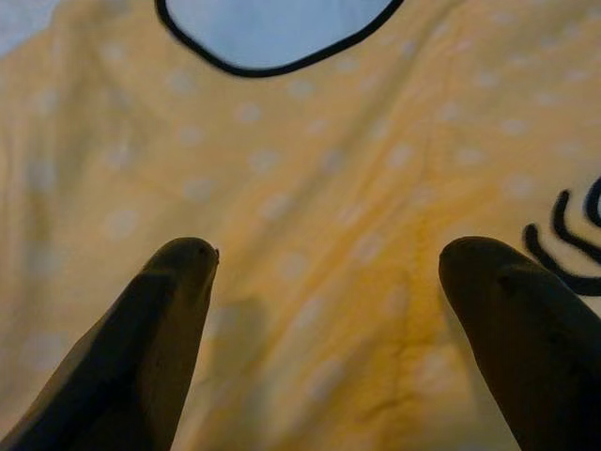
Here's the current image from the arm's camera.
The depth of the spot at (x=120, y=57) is 172 millimetres.
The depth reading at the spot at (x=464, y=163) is 149 millimetres.
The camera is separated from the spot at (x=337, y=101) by 168 millimetres.
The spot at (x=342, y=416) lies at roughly 110 millimetres from the camera.
